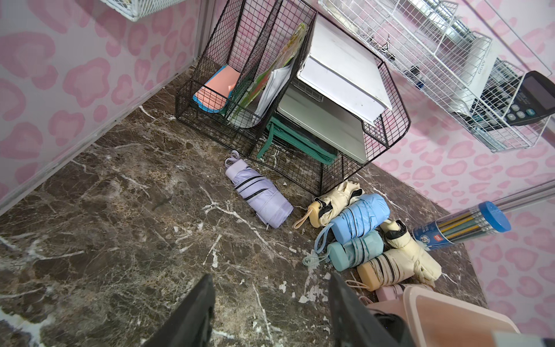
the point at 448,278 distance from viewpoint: 58.1 cm.
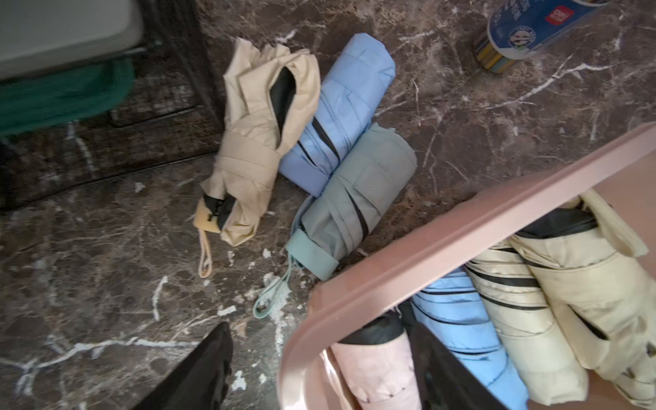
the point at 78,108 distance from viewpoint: 14.7 cm.
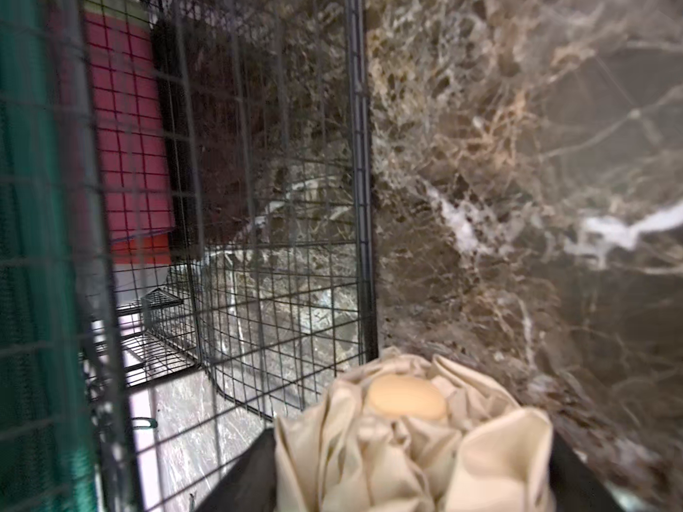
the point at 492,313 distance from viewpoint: 10.3 cm.
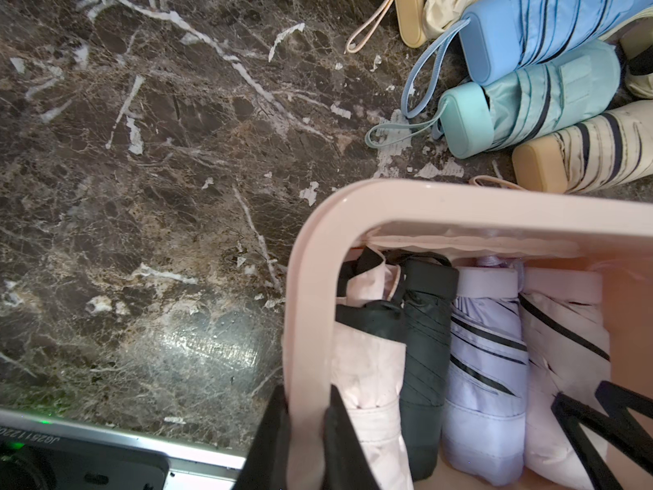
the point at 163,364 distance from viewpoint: 19.8 cm.
